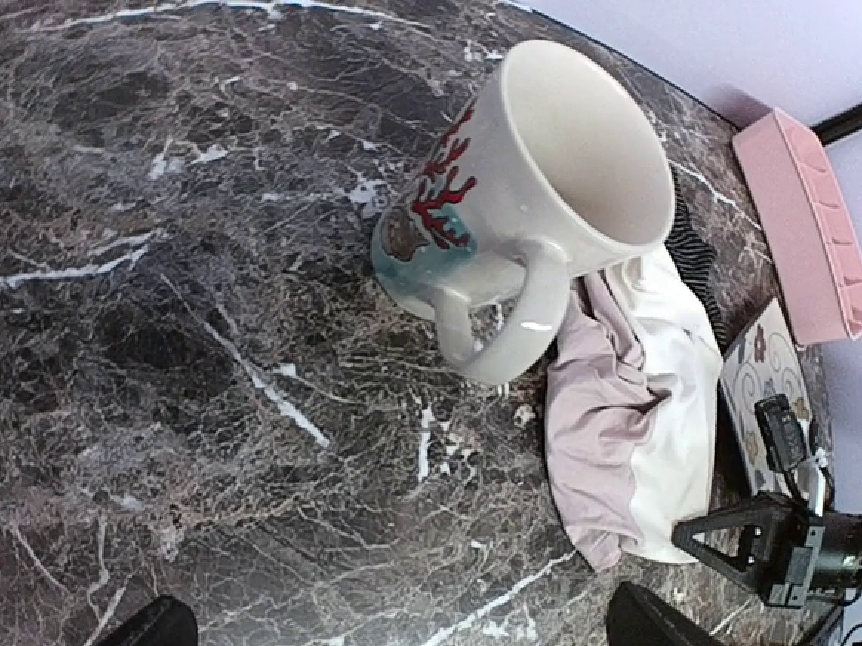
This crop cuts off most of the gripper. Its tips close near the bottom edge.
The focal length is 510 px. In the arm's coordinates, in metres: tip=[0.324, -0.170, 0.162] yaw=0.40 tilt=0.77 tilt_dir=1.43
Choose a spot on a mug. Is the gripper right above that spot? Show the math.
Mug: pixel (544, 188)
Going straight down, the gripper lands at: (261, 538)
Gap right in the image ≈ 0.056 m
Gap up in the image ≈ 0.115 m
Image right, in the arm's axes = (cos(yaw), sin(yaw)) = (cos(0.40), sin(0.40)) = (0.921, 0.389)
Image up, in the arm's axes = (-sin(yaw), cos(yaw)) = (-0.389, 0.921)
Move = gap right × image right + gap up × image up = 0.056 × (0.921, 0.389) + 0.115 × (-0.389, 0.921) = (0.007, 0.128) m
Target = tip + move = (0.324, -0.170) + (0.007, 0.128) = (0.331, -0.042) m
Distance to move = √(0.007² + 0.128²) = 0.128 m
Lined up (within 0.02 m)? 0.128 ≥ 0.02, so no
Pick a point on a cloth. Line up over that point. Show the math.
Cloth: pixel (636, 369)
Going straight down, the gripper lands at: (261, 538)
Gap right in the image ≈ 0.213 m
Gap up in the image ≈ 0.086 m
Image right, in the arm's axes = (cos(yaw), sin(yaw)) = (cos(0.40), sin(0.40)) = (0.921, 0.389)
Image up, in the arm's axes = (-sin(yaw), cos(yaw)) = (-0.389, 0.921)
Move = gap right × image right + gap up × image up = 0.213 × (0.921, 0.389) + 0.086 × (-0.389, 0.921) = (0.163, 0.162) m
Target = tip + move = (0.324, -0.170) + (0.163, 0.162) = (0.487, -0.008) m
Distance to move = √(0.163² + 0.162²) = 0.230 m
Lined up before the move (within 0.02 m)? 0.230 ≥ 0.02, so no
